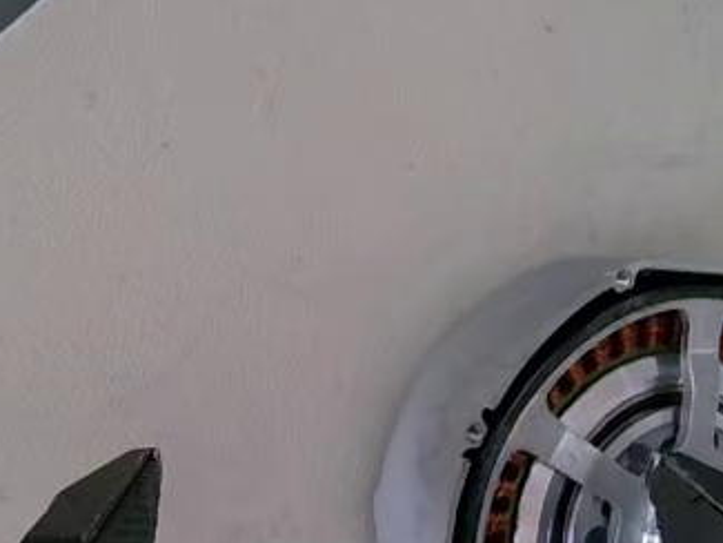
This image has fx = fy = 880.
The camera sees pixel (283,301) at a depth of 15.6 cm.
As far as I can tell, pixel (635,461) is 15.2 cm from the camera.
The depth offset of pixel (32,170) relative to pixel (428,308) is -2.9 cm.
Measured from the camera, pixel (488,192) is 17.4 cm away.
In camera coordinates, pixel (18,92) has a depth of 13.8 cm.
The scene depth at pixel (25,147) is 13.9 cm.
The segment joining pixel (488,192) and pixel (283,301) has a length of 4.7 cm.
